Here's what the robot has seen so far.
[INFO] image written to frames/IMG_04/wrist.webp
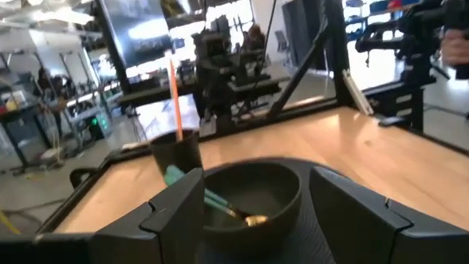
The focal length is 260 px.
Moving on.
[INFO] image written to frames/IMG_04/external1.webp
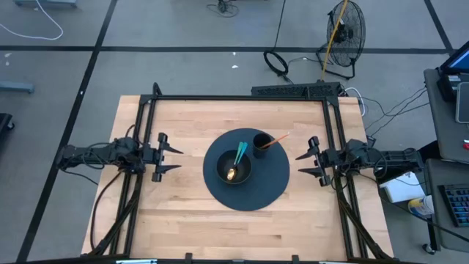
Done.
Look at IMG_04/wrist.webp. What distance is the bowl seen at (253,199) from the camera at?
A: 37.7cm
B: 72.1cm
A
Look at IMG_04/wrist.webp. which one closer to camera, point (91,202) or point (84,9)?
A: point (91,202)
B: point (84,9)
A
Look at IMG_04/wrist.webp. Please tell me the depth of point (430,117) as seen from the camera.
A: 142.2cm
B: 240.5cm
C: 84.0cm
B
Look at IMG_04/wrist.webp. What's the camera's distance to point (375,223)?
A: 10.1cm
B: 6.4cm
B
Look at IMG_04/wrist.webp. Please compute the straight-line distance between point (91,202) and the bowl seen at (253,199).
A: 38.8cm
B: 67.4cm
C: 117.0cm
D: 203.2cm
A
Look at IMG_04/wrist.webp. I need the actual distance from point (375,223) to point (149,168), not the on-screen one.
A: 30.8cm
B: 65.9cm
B
